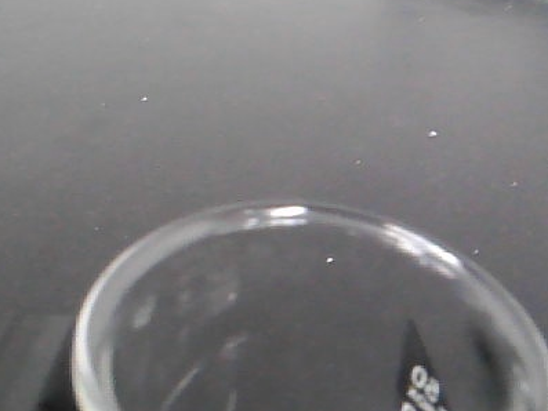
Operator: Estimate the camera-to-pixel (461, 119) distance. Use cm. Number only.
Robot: 29.9
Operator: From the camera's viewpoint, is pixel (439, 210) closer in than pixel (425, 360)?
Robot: no
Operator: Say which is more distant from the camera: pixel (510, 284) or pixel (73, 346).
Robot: pixel (510, 284)
